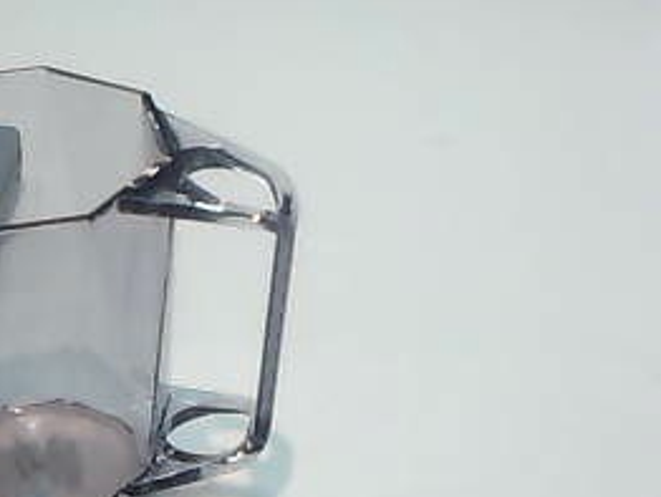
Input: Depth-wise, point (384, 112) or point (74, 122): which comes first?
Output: point (74, 122)
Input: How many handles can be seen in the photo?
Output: There is one handle in view.
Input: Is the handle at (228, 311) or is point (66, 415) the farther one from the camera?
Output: the handle at (228, 311)
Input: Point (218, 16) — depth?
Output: 0.582 m
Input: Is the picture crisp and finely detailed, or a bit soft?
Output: The picture is a bit soft, with little fine detail.
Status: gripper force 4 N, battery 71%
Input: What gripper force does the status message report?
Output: 4 N
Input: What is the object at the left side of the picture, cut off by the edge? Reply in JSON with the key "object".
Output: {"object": "clear faceted mug or pitcher"}
